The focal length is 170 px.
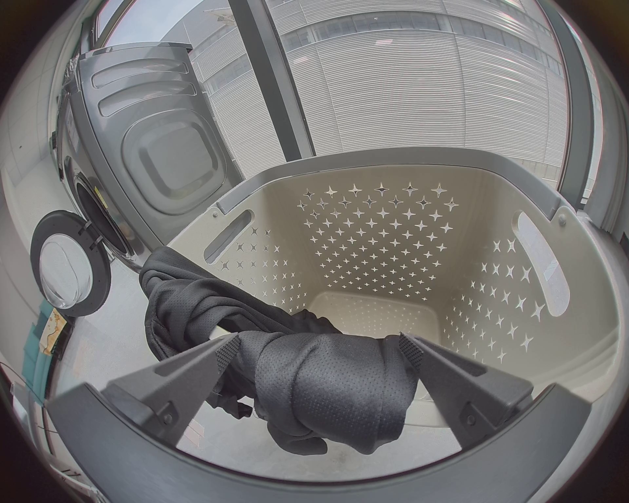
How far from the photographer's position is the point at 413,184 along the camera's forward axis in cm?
20.7

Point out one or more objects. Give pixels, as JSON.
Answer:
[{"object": "garment", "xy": [314, 386]}]

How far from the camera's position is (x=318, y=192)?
0.918ft

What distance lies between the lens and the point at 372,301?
1.359 feet

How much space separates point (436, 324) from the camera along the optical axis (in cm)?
31.5

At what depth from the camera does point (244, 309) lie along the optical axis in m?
0.140

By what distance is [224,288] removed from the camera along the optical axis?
5.84 inches

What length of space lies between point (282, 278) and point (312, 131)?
63.8cm

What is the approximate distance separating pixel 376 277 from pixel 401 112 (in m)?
0.640

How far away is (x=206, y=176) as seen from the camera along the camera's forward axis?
0.407m

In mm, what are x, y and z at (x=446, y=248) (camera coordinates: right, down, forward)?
(216, -4, 237)

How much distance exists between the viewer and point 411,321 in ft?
1.147

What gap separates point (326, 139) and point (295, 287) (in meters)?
0.626

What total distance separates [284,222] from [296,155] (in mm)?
401

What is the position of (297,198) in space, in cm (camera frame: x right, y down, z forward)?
(-3.1, -9.5, 29.9)

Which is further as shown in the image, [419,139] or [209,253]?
[419,139]

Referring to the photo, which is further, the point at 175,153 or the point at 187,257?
the point at 175,153

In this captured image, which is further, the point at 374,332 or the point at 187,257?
the point at 374,332
